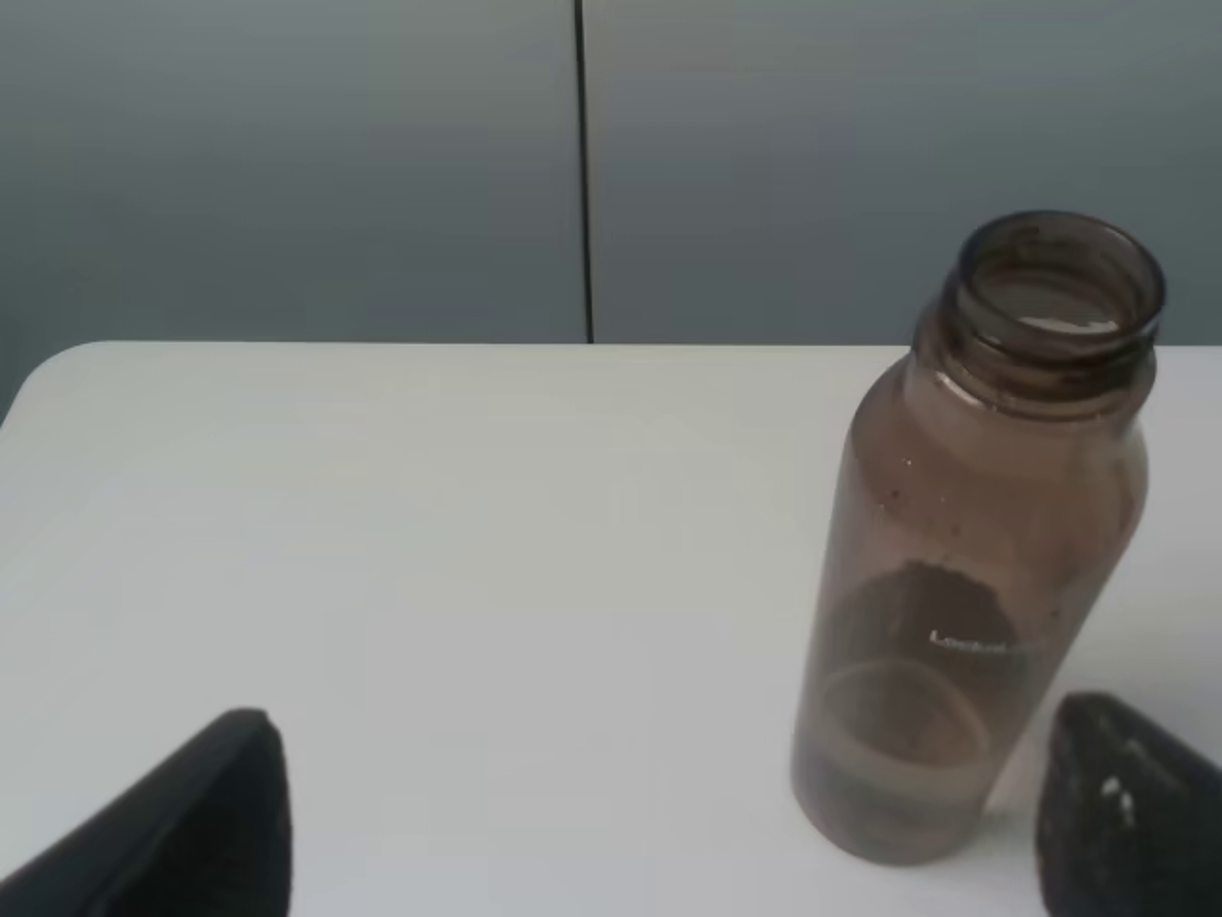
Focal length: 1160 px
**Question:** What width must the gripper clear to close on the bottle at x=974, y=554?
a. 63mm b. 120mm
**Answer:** a.

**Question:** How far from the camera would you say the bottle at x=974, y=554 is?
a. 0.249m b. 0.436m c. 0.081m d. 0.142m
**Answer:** a.

